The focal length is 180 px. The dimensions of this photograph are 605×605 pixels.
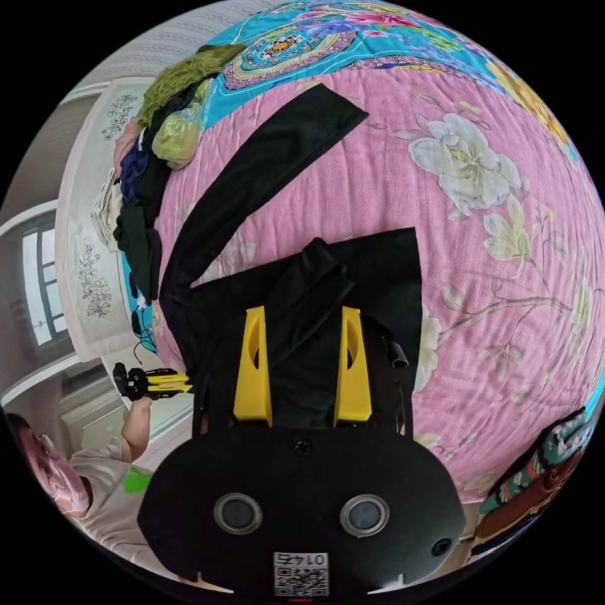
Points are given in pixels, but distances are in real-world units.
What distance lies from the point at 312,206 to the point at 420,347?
25.3cm

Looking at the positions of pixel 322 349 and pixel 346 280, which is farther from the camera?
pixel 322 349

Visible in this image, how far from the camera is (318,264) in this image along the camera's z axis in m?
0.239

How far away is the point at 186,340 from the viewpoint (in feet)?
1.707

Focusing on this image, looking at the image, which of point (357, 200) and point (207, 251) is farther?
point (207, 251)

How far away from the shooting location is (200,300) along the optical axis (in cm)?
35.6

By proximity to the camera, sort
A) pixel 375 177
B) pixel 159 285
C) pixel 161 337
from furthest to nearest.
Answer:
pixel 161 337
pixel 159 285
pixel 375 177

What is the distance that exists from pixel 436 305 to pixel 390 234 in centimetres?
10.9

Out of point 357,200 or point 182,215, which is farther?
point 182,215

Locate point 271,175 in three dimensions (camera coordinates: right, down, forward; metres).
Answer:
(-0.052, -0.210, 0.231)

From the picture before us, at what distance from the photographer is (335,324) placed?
26.4 centimetres

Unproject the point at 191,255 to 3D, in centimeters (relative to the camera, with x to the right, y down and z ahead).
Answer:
(-27.4, -12.6, 36.6)

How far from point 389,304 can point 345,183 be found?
0.566 feet

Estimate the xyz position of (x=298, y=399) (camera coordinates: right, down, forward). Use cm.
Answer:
(-1.2, 20.5, 36.1)

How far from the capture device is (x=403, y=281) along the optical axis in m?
0.192

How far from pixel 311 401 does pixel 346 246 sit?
1.016 ft

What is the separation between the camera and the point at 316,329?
0.941 feet

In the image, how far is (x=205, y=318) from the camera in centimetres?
38.5

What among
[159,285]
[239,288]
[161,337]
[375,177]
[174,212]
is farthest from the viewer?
[161,337]

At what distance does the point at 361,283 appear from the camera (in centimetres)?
22.1

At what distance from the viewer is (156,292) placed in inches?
23.74

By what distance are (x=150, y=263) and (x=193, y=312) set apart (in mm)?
377

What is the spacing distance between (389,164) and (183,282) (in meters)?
0.490
